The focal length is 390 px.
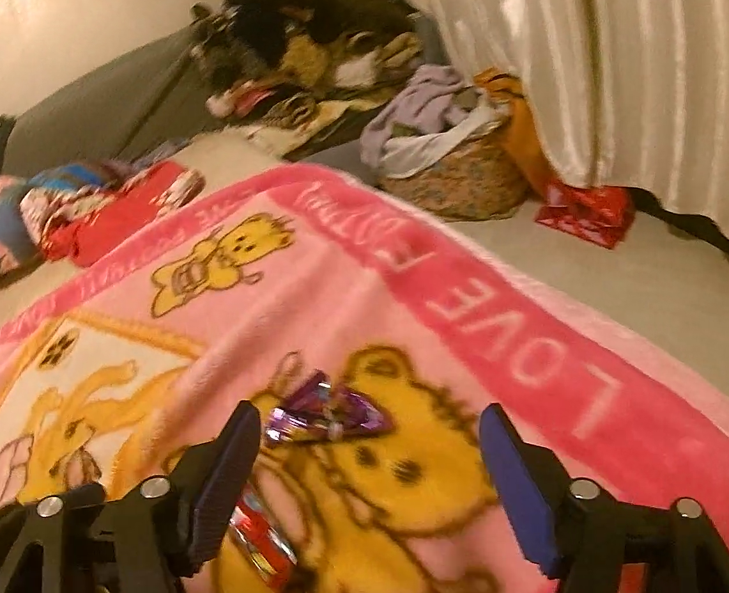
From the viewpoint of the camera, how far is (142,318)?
418 millimetres

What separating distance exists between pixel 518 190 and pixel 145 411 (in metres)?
1.36

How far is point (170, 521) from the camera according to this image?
0.219 feet

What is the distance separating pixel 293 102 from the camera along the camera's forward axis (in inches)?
54.89

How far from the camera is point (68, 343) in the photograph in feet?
1.41

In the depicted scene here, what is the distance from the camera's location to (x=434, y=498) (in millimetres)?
194

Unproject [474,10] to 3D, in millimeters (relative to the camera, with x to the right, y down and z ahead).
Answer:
(426, -1136, 1204)

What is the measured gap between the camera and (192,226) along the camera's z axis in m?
0.62

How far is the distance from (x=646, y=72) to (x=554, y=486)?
1292 millimetres

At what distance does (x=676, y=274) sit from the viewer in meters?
0.92

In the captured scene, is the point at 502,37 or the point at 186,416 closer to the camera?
the point at 186,416

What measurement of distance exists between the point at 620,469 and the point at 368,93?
5.234 ft

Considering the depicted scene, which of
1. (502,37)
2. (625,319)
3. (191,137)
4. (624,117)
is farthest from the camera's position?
(191,137)

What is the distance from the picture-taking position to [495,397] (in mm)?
234

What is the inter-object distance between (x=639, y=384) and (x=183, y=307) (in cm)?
43.9

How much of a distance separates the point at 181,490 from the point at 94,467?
0.866 feet

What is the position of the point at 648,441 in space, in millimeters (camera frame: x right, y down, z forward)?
(167, 84, 174)

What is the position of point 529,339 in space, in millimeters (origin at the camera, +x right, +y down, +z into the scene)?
(115, 30, 255)

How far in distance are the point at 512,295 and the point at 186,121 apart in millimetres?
1922

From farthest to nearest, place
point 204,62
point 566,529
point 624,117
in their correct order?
point 204,62 → point 624,117 → point 566,529

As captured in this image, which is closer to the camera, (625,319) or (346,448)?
(346,448)

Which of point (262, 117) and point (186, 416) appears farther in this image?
point (262, 117)

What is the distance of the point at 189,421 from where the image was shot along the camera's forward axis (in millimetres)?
260
